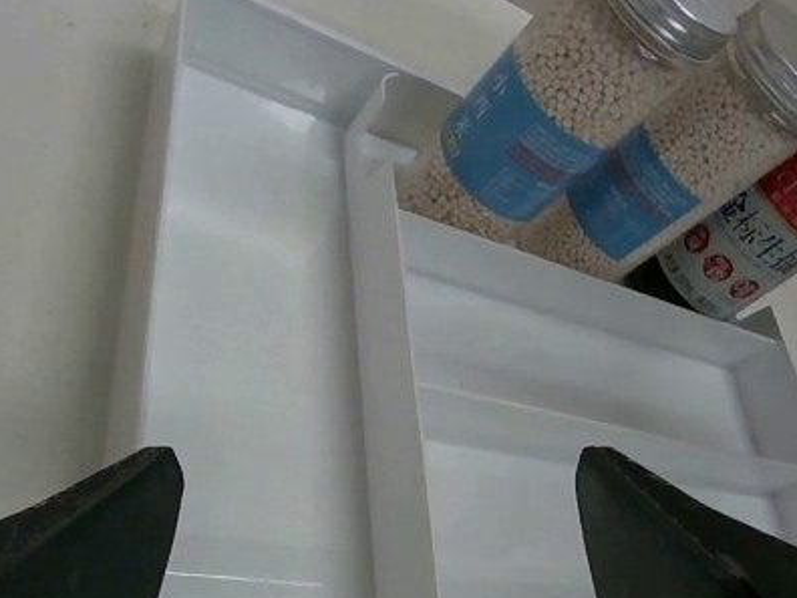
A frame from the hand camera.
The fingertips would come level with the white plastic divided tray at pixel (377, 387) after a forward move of 102 millimeters.
